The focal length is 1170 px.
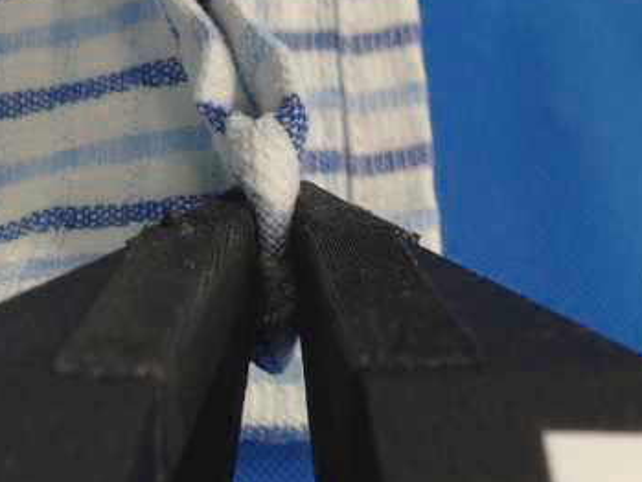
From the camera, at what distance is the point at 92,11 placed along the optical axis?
211mm

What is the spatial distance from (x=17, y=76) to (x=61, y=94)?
1.1cm

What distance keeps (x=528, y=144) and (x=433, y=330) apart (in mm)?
151

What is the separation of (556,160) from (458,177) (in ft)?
0.071

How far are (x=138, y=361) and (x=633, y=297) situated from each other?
0.168 m

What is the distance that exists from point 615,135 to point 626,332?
0.042 m

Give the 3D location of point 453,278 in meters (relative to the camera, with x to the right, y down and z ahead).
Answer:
(0.013, 0.004, 0.118)

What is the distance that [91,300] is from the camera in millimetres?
108

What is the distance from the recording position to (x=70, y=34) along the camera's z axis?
0.702 feet

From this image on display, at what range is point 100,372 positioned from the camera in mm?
90

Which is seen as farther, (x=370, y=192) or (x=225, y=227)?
(x=370, y=192)

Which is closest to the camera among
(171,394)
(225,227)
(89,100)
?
(171,394)

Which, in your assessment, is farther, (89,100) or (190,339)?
(89,100)

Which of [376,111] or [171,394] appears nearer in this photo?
[171,394]

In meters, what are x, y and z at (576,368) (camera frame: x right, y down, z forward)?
(0.020, 0.010, 0.092)

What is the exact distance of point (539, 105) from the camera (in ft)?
0.821

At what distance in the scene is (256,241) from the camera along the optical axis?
0.142 metres

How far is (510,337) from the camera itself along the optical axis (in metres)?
0.100

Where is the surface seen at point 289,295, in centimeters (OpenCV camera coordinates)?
(-0.4, 0.7, 14.2)

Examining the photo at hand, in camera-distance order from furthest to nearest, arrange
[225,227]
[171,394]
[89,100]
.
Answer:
[89,100]
[225,227]
[171,394]

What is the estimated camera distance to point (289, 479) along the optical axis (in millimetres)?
222

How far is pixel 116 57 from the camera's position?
0.210 m

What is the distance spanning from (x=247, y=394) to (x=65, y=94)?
6.4 centimetres
